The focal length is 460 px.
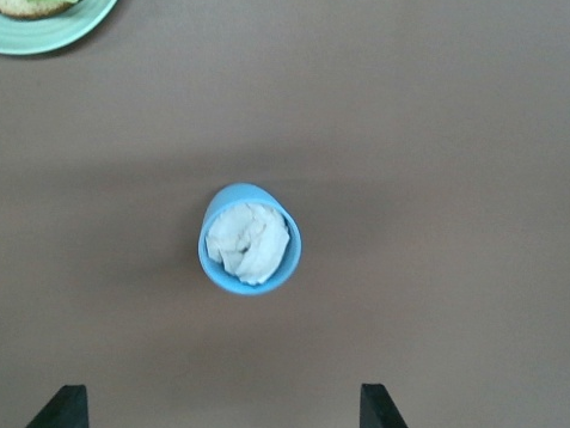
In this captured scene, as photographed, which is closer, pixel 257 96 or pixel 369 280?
pixel 257 96

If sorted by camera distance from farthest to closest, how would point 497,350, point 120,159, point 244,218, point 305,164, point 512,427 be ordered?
point 512,427, point 497,350, point 305,164, point 120,159, point 244,218

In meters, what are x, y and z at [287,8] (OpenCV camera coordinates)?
(0.002, -0.179, 0.407)

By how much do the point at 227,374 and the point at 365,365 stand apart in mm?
157

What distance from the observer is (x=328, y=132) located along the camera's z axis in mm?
445

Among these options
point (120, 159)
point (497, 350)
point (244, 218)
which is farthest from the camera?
point (497, 350)

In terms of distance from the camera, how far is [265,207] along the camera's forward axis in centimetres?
37.9

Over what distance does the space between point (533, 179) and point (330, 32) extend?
0.871 ft

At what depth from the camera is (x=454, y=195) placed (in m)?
0.489

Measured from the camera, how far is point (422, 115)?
458mm

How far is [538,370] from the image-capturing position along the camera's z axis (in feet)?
1.899

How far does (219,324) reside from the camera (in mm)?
485

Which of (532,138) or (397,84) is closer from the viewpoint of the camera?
(397,84)

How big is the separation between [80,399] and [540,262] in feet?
1.720

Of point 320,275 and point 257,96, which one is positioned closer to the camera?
point 257,96

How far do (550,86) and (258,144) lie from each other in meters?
0.294

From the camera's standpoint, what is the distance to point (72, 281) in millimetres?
443

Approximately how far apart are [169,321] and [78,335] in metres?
0.094

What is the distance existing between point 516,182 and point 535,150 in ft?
0.121

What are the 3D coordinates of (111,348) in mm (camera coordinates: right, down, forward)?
(-182, 141, 472)

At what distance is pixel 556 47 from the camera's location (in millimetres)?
461

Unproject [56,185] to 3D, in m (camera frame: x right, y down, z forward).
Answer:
(-0.211, -0.026, 0.414)

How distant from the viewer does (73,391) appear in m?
0.137
